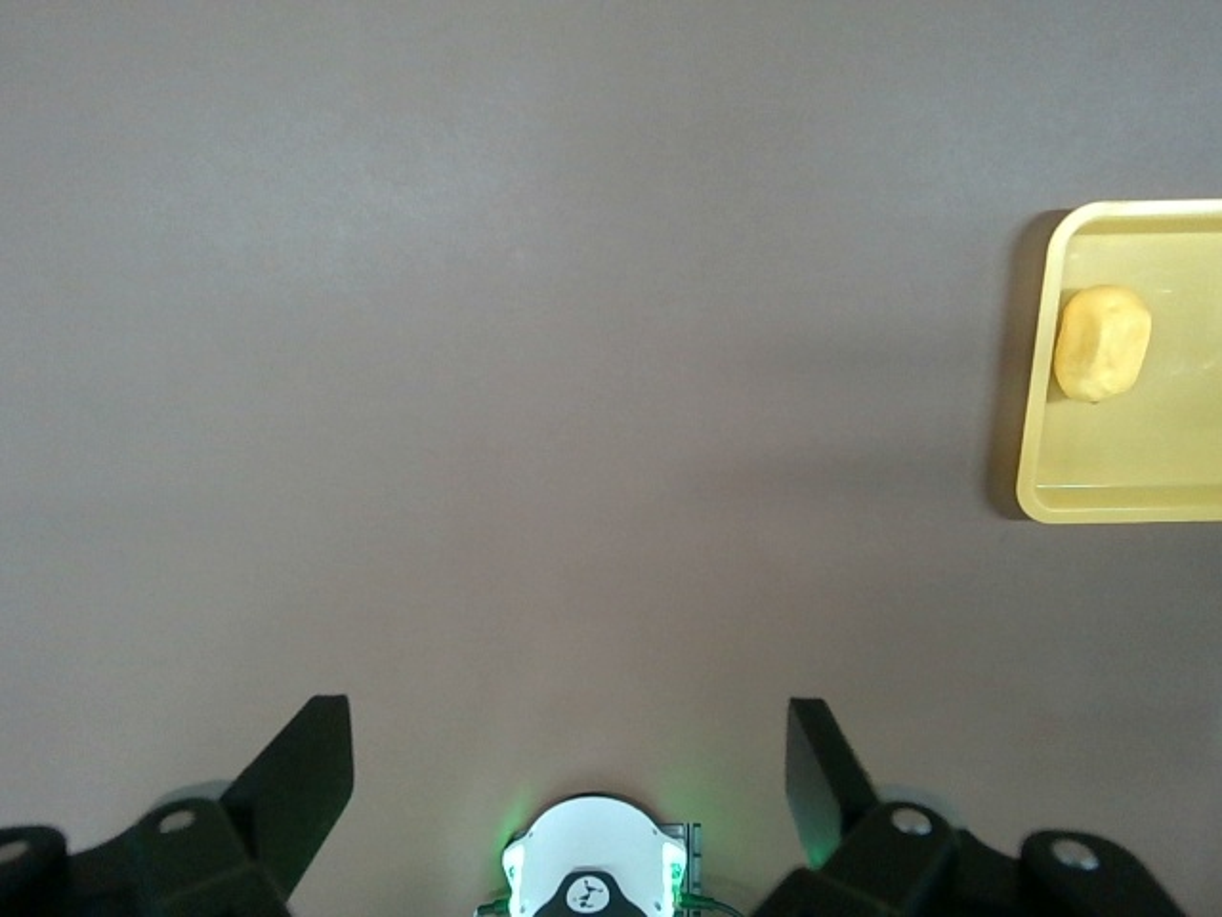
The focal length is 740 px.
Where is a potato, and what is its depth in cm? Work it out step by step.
Position in the image: (1104, 319)
Edge pixels: (1091, 400), (1113, 288)
Size in the image = √((1113 − 1091)² + (400 − 288)²) = 114 px
Actual size ≈ 8.9 cm
Distance = focal length × actual size ÷ size in the image = 740 × 8.9 ÷ 114 = 57.8 cm
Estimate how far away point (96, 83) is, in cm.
58.3
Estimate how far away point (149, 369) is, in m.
0.644
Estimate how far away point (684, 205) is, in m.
0.593
